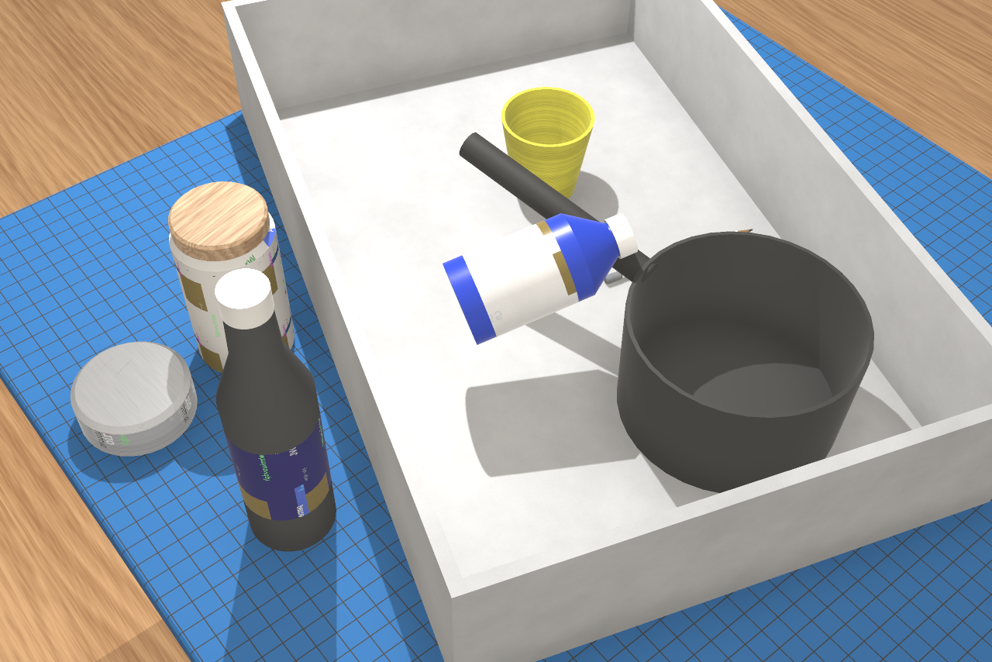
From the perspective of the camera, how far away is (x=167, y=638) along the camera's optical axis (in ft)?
4.871

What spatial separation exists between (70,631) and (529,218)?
0.881 m

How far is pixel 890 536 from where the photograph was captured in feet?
2.669

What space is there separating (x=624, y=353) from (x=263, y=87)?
362mm

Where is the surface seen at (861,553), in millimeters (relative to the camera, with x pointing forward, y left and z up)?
(805, -249, -152)

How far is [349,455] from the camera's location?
2.797ft

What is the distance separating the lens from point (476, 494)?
2.720ft

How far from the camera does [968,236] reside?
100.7cm

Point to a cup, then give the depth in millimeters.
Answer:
(549, 126), 1027 millimeters

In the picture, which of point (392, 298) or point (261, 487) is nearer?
point (261, 487)

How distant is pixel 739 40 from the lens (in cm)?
98.4

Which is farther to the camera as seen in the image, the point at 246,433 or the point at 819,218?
the point at 819,218

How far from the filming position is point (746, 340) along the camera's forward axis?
0.919m

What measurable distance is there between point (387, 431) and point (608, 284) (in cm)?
30.6

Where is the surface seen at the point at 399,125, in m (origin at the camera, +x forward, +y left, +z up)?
(1.089, 0.089, 0.190)

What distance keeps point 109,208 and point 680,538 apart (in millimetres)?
591

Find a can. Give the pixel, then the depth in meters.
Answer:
(134,398), 0.840 meters

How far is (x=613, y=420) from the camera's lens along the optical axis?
0.872m

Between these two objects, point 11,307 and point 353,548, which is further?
point 11,307
